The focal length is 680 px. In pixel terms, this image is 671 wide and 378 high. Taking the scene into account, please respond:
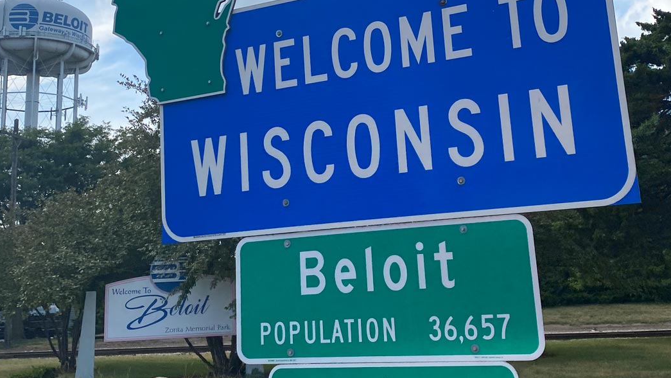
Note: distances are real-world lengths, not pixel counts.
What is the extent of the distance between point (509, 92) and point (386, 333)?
28.4 inches

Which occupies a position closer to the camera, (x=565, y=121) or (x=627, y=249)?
(x=565, y=121)

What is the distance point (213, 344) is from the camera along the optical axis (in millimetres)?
12869

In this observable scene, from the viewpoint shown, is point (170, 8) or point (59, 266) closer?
point (170, 8)

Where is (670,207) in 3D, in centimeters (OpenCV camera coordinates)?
(697, 39, 1448)

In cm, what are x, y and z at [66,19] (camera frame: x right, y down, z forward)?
(-1843, -1159, 4584)

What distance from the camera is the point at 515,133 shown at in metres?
1.81

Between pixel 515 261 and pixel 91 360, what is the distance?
12285 mm

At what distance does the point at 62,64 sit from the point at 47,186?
16.4 m

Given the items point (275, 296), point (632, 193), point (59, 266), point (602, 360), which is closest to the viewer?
point (632, 193)

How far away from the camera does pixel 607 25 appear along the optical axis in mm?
1794

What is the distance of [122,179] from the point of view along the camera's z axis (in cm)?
1277

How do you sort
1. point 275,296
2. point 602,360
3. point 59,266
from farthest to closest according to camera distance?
point 602,360, point 59,266, point 275,296

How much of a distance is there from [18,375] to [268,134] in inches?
515

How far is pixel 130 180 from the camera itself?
39.7ft

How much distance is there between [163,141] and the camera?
2.23 m

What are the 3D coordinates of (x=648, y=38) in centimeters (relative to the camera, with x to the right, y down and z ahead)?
(706, -341, 1562)

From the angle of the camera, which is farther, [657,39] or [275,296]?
[657,39]

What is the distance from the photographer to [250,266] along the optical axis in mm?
2015

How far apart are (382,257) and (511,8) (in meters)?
0.78

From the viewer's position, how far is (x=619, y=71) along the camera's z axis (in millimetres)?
1741

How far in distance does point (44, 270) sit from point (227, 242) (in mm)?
4374

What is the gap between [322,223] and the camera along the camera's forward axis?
1960 millimetres
